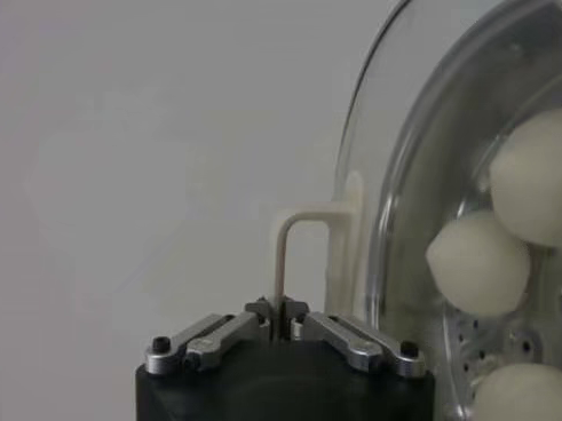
**what depth is pixel column 45, row 283 at
Options: 284 mm | 487 mm**
487 mm

**Find the distance between pixel column 167, row 111 and the camera.
Options: 223 mm | 477 mm | 49 mm | 104 mm**
477 mm

**How far apart, point to point, are pixel column 545, row 240 and pixel column 323, row 167?
Options: 64 mm | 140 mm | 306 mm | 29 mm**
306 mm

**Is pixel column 113, row 293 less than 210 mm from the camera?
Options: No | Yes**
No

**please estimate depth for pixel column 323, row 167
Options: 503 mm | 1078 mm**
503 mm

**How much distance separates the camera from pixel column 267, row 164?
Options: 497 mm | 295 mm**
497 mm

**i need the depth for pixel column 545, row 240
Options: 378 mm | 222 mm**
222 mm

**Estimate how far from the lens pixel column 34, row 288 is.
Options: 487 mm | 962 mm | 1899 mm**
487 mm

